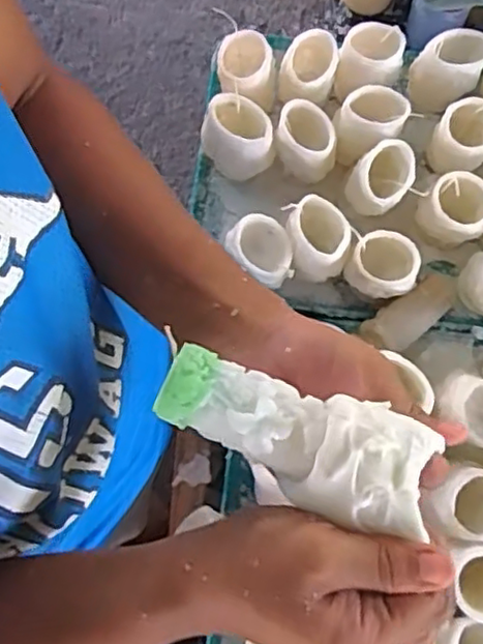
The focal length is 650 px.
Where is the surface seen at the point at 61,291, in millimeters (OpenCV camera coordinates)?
(-96, -19, 356)

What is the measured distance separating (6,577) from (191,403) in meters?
0.149

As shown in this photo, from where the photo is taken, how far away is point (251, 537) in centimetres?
33.0

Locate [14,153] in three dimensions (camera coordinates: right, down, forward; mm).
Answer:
(-105, -80, 300)

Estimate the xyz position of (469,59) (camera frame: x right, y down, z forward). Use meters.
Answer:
(0.252, -0.291, 0.675)

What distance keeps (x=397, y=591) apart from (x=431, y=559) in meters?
0.022

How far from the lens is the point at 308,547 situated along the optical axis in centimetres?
32.0

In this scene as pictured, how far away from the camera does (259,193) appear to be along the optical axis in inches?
29.84

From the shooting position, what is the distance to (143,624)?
0.342 meters

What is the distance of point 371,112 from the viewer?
67.7 cm

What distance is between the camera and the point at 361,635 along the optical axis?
12.57 inches

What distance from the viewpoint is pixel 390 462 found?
1.070ft

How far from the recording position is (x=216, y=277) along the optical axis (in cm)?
39.8

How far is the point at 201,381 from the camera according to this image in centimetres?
32.8
